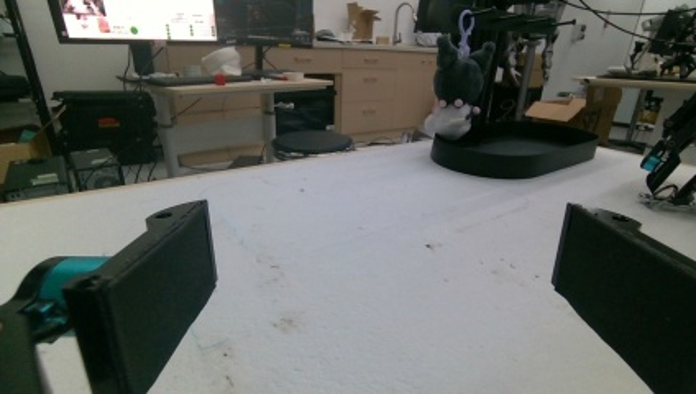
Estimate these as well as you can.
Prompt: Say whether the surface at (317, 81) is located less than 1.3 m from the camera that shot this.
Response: Nope.

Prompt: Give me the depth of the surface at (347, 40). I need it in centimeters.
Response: 298.5 cm.

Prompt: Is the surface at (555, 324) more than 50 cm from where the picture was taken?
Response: Nope.

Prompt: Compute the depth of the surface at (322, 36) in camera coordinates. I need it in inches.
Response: 109.0 in.

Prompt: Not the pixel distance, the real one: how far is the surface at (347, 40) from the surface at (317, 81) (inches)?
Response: 58.1 in.

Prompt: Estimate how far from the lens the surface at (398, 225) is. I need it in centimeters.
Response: 30.4 cm.

